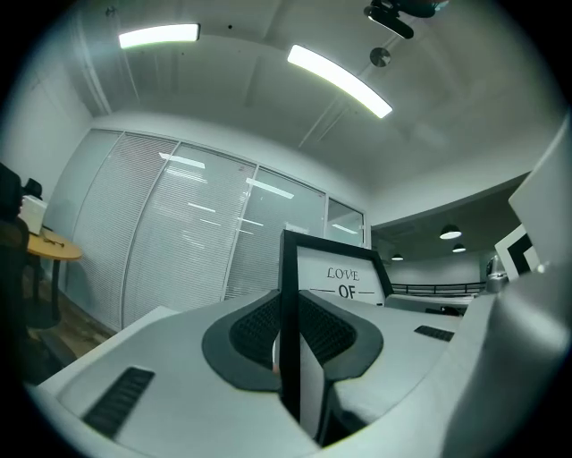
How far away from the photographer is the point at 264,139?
1.951 metres

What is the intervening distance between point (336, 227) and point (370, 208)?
3.681ft

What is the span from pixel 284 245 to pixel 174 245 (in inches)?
64.66

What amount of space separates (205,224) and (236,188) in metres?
0.594

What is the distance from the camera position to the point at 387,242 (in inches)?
222.21

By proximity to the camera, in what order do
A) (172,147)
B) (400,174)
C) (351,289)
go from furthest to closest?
(400,174) → (172,147) → (351,289)

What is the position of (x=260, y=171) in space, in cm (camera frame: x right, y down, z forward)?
(-38.7, -78.7, 180.5)

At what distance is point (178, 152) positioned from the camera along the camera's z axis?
137.7cm

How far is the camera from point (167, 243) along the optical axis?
1.179 m

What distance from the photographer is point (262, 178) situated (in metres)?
1.795

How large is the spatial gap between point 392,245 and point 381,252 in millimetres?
1214

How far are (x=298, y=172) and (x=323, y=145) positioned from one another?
1.055 meters

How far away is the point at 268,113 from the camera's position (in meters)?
2.101

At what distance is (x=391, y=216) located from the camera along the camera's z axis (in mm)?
2196

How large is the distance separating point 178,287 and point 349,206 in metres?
2.862

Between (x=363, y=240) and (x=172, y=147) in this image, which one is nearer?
(x=172, y=147)

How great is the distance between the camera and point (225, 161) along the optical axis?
64.11 inches

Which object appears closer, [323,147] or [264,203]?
[264,203]

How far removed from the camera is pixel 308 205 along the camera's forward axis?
2.021 meters

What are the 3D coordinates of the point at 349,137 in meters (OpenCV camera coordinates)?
(1.291, -1.906, 2.420)

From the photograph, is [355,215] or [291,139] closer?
[291,139]

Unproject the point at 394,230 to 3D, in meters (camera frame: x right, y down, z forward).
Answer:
(4.728, 0.147, 5.105)

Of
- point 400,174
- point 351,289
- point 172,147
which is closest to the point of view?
point 351,289
